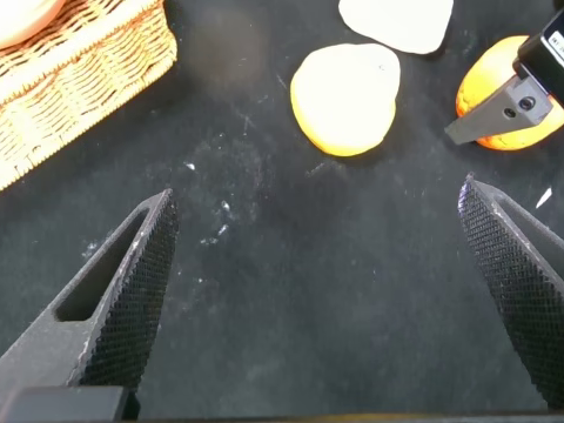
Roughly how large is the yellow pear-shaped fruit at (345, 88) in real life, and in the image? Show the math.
Actual size ≈ 7.1 cm
Endpoints: (345, 45), (345, 155)
Size in pixels = 155 − 45 = 110 px
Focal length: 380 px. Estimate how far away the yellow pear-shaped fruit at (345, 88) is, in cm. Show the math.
Distance = focal length × actual size / size in pixels = 380 × 7.1 / 110 = 24.5 cm
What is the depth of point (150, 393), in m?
0.215
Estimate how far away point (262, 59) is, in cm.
28.9
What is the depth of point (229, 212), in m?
0.252
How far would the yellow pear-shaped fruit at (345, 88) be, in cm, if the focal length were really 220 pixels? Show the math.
Distance = focal length × actual size / size in pixels = 220 × 7.1 / 110 = 14.2 cm
